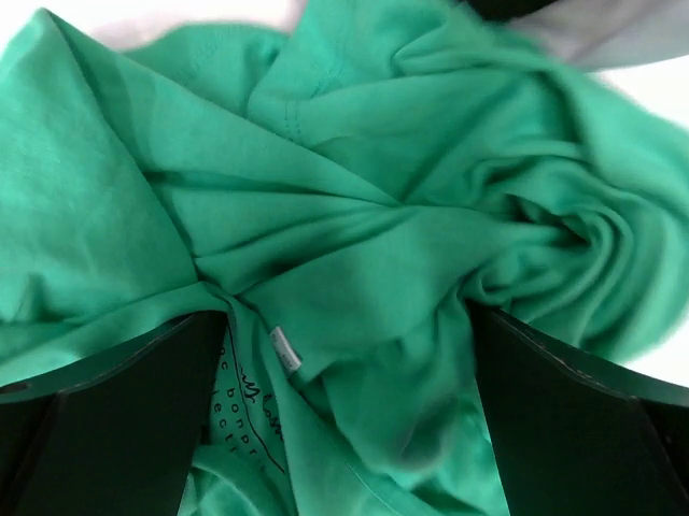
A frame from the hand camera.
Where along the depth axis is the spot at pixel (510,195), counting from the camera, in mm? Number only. 123
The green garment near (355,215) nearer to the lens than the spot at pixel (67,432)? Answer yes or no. No.
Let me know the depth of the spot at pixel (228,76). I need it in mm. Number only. 138
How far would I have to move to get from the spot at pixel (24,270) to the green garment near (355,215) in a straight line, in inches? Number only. 4
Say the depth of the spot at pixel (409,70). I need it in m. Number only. 0.12
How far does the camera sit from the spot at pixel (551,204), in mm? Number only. 119
